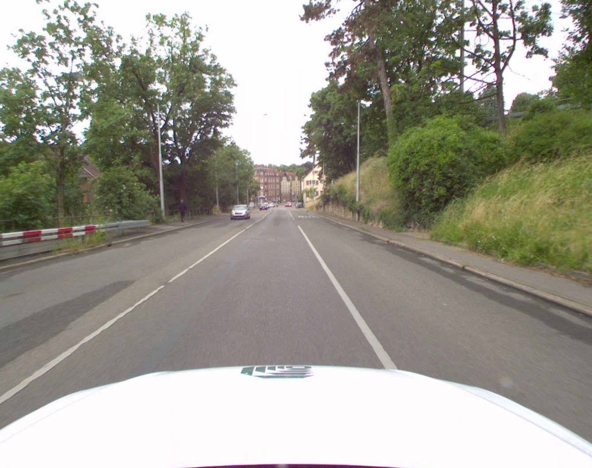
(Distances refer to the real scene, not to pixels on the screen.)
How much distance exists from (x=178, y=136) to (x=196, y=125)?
3650 millimetres

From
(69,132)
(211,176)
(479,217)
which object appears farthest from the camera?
(211,176)

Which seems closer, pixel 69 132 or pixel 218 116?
pixel 69 132

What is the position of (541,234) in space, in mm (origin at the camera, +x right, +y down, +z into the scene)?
(5328, -16, 9770)

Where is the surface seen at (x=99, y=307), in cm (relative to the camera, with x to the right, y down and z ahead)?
(-286, 104, 618)

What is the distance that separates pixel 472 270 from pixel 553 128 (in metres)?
12.7

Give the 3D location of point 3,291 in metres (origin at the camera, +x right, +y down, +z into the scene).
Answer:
(-5.26, 1.02, 7.54)

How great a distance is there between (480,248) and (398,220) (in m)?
9.99

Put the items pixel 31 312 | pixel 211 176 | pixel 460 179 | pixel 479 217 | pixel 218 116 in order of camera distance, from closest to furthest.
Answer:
pixel 31 312 → pixel 479 217 → pixel 460 179 → pixel 218 116 → pixel 211 176

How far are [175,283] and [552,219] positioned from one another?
8.90 meters

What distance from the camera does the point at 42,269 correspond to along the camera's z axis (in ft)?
33.9

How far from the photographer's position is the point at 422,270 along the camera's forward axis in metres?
9.91

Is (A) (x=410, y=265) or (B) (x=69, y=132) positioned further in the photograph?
(B) (x=69, y=132)

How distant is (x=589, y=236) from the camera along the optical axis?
854cm

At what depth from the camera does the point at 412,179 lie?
64.3 ft

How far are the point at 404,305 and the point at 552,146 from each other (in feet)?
51.9

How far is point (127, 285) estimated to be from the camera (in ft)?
26.2

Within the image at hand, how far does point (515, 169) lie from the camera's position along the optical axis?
18.2 m

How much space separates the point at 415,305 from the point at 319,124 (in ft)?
150

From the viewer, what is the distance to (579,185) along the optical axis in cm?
1513

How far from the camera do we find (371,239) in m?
18.5

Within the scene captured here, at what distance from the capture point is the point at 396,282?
329 inches

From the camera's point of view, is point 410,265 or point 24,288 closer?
point 24,288
